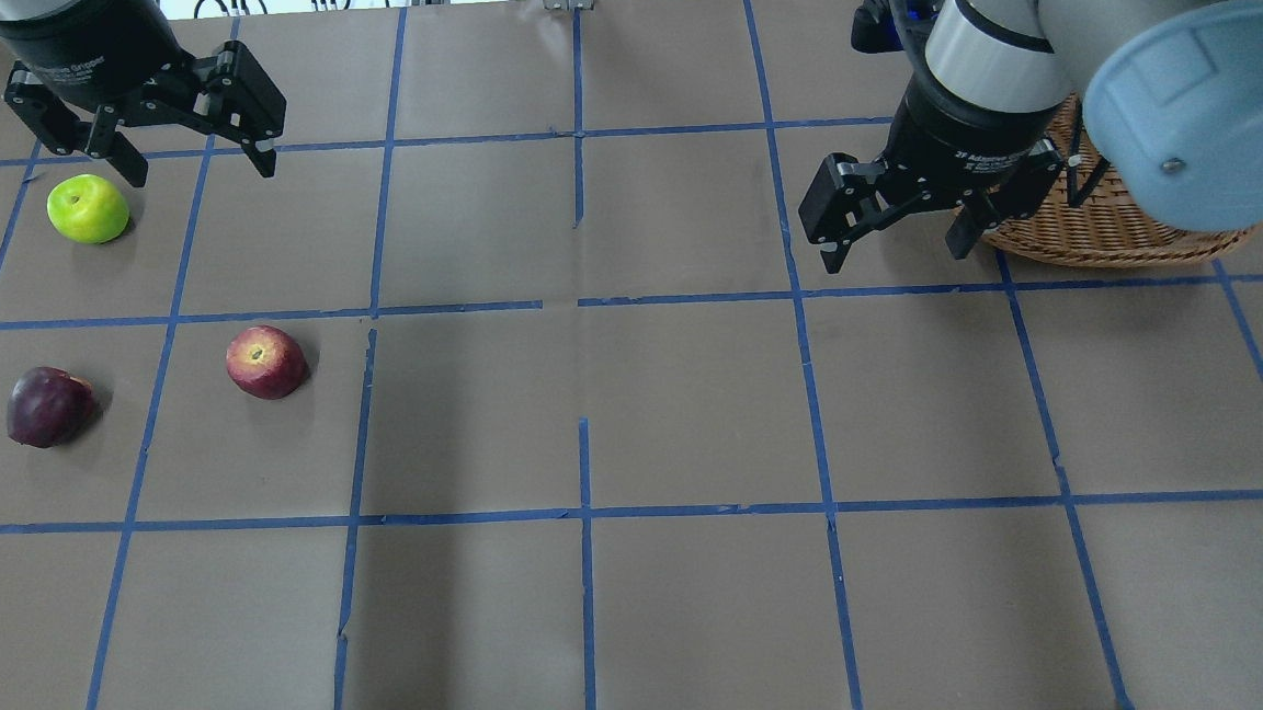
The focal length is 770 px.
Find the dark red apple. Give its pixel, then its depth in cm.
(46, 407), 79.8 cm
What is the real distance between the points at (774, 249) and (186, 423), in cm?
69.6
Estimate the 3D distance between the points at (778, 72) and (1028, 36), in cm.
68.9
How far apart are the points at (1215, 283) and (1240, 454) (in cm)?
19.9
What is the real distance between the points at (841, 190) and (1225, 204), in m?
0.215
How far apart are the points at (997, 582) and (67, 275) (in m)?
1.093
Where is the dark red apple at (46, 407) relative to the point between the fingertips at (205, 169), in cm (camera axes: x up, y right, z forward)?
-19.8, -28.8, 26.1
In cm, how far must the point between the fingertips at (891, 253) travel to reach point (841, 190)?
11.8
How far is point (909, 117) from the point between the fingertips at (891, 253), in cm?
14.7
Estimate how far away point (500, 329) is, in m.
0.874
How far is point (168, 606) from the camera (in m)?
0.770
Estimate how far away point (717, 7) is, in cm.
105.5
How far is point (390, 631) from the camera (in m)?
0.748
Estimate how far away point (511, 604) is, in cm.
75.2
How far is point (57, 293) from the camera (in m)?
0.933
